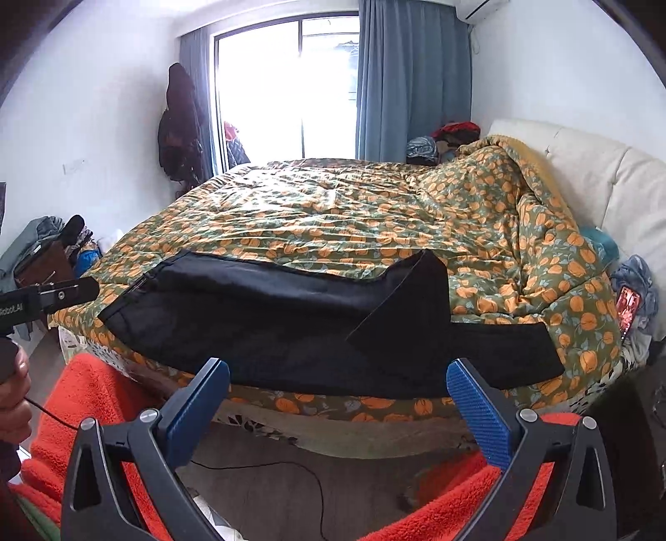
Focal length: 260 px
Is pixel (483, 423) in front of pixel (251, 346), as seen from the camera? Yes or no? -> yes
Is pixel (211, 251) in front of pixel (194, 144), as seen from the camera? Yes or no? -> yes
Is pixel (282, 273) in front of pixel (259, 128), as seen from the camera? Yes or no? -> yes
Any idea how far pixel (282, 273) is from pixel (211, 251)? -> ~280 millimetres
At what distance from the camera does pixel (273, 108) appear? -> ~2539 millimetres
